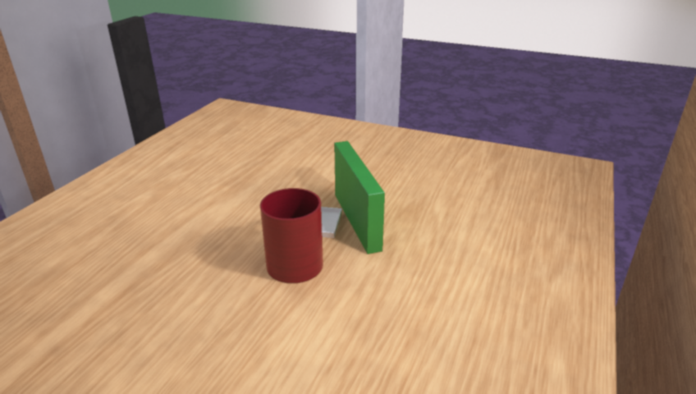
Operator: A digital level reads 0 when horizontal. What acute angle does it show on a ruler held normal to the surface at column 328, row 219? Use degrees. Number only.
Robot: 90
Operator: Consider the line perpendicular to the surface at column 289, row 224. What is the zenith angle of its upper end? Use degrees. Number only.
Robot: 89
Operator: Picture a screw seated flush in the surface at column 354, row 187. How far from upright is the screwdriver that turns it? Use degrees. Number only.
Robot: 90
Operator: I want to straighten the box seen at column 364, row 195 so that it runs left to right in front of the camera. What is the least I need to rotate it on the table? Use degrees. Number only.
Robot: 73
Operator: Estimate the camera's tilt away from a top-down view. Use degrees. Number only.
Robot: 59
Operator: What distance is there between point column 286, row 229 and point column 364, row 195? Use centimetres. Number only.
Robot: 14
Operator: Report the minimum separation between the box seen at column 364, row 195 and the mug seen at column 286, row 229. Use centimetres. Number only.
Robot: 7
